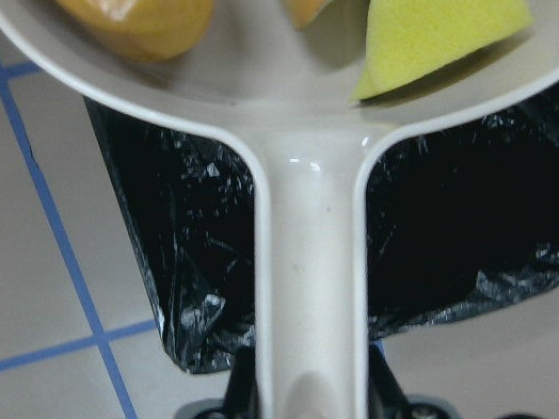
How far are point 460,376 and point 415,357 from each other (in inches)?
1.97

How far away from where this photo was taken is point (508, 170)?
1.020ft

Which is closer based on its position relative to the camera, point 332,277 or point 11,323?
point 332,277

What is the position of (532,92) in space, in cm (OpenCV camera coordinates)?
(8.1, -3.7, 15.8)

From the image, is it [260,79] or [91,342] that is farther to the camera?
[91,342]

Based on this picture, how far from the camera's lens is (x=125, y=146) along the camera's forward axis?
0.296m

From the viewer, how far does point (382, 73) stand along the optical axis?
197mm

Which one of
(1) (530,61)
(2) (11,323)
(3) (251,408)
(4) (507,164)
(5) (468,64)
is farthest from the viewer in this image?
(2) (11,323)

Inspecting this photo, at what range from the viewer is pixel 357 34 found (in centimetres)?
20.4

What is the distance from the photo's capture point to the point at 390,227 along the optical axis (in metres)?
0.317

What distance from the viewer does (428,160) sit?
308 mm

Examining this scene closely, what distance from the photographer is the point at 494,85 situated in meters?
0.172

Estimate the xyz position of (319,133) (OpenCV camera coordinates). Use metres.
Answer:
(0.012, -0.023, 0.153)

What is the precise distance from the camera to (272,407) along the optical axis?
14.0 cm

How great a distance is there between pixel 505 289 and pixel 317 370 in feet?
0.764

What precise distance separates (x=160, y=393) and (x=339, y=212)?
372 mm

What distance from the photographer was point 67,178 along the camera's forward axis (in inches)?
15.65

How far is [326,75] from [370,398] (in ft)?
0.427

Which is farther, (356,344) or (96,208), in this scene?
(96,208)

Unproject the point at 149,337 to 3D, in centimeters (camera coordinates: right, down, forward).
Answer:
(-11.4, 11.3, 43.8)

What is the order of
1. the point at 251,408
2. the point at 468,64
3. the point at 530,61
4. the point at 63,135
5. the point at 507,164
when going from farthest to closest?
the point at 63,135, the point at 507,164, the point at 468,64, the point at 530,61, the point at 251,408

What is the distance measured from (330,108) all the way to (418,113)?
0.152ft

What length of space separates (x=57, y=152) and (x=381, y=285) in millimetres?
270
